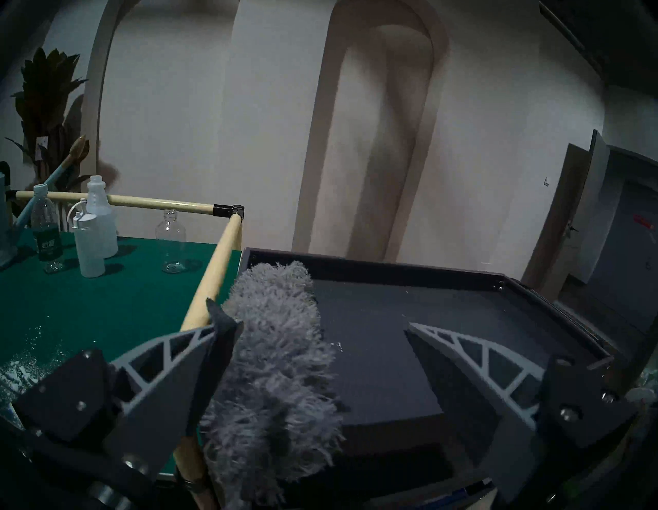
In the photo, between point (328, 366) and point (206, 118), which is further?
point (206, 118)

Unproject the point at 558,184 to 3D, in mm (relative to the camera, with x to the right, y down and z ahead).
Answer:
(2498, -746, 2266)

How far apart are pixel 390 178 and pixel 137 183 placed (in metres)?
1.718

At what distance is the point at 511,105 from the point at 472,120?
16.40 inches

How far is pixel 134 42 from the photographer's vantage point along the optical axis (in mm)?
1101

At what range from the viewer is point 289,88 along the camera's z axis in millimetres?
1278

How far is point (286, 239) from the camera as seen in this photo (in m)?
1.626

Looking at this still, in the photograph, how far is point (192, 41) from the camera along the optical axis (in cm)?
119.6

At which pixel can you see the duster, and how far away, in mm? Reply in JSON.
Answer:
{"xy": [278, 356], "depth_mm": 183}

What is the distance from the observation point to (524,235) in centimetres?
239.5

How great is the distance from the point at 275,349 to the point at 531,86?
254.4 centimetres

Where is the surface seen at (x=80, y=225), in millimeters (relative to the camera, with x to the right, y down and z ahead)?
(-470, -56, 400)

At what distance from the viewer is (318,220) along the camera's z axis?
1.820 m

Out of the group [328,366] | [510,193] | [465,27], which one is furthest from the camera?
[510,193]

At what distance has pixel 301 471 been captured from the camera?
0.153 meters

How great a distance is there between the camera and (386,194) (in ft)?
6.104

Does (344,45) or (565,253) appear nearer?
(344,45)

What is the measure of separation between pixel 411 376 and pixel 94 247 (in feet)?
2.042
